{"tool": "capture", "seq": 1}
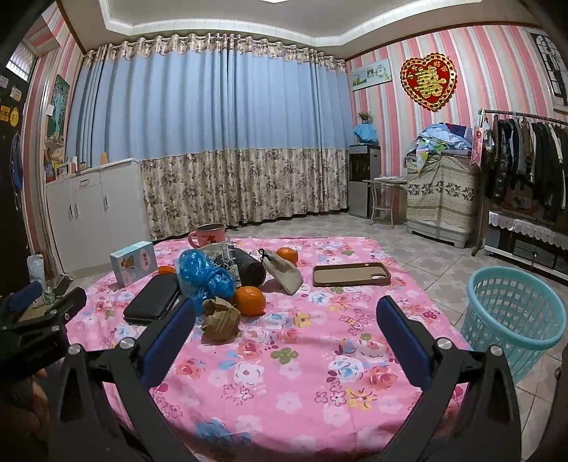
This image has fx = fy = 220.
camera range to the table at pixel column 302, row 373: 0.2 metres
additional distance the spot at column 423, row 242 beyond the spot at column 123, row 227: 0.3 metres
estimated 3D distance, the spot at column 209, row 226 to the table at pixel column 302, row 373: 0.5 metres
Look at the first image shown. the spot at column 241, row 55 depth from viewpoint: 2.0 metres
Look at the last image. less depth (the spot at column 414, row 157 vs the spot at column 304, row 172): the spot at column 414, row 157
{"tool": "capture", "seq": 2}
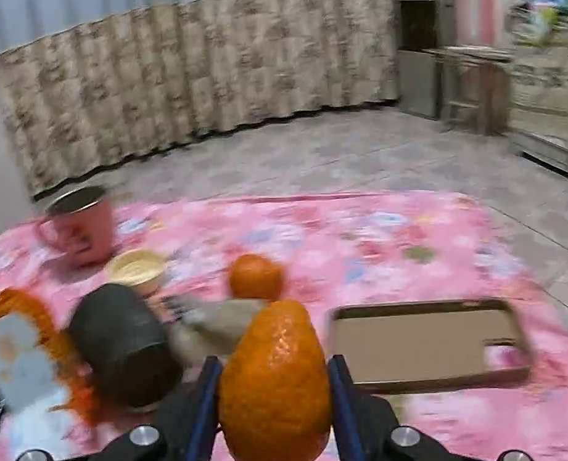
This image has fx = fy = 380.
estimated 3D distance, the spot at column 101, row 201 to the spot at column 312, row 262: 0.2 metres
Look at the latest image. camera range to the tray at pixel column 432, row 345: 0.2 metres
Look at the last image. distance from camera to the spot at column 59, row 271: 0.4 metres
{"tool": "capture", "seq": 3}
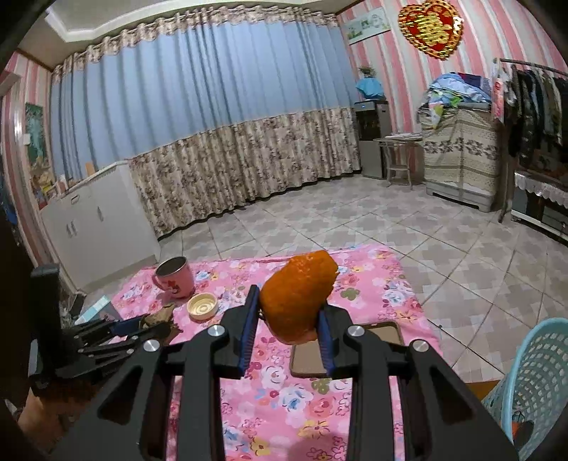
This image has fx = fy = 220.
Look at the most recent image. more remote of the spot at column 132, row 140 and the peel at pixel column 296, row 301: the spot at column 132, row 140
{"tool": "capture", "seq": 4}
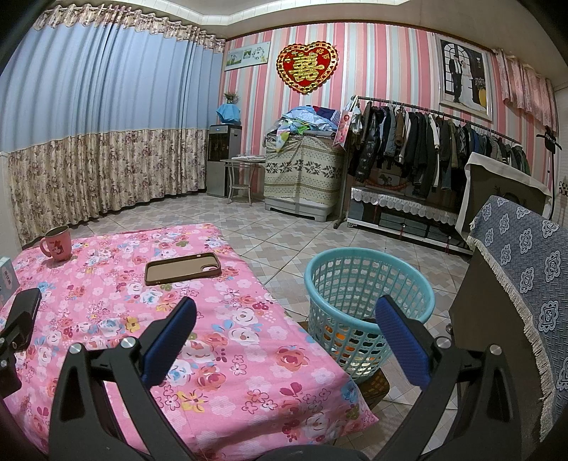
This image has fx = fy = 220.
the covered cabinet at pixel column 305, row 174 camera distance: 2.1 metres
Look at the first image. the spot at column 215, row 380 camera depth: 0.2 metres
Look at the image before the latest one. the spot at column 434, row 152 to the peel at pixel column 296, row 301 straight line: 2.1 metres
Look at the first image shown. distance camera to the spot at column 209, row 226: 0.6 metres
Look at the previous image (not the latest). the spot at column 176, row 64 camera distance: 1.6 metres
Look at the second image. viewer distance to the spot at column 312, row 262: 0.3 metres
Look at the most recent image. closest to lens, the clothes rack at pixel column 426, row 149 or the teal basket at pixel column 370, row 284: the teal basket
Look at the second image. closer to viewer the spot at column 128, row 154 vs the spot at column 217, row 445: the spot at column 217, row 445
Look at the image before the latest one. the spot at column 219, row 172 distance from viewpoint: 2.2 metres
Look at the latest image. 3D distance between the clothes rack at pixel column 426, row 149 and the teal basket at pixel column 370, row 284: 1.6 metres
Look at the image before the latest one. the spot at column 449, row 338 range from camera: 0.6 metres
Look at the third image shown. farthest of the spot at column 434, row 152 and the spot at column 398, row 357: the spot at column 434, row 152
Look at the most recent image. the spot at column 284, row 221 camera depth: 2.1 metres
